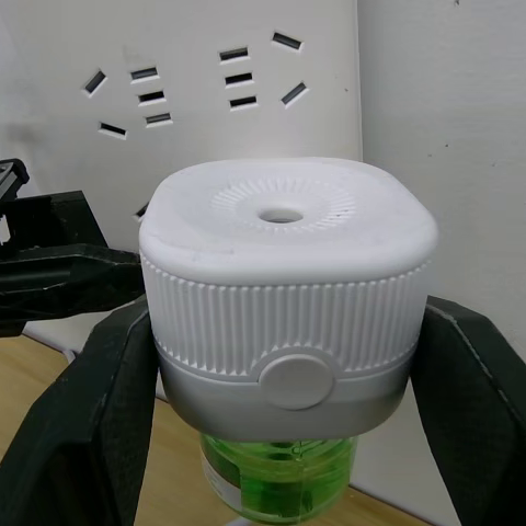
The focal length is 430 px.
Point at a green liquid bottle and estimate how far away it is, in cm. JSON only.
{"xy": [276, 482], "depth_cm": 10.1}
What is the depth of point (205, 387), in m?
0.077
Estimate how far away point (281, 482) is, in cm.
10.1
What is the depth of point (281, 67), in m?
0.111
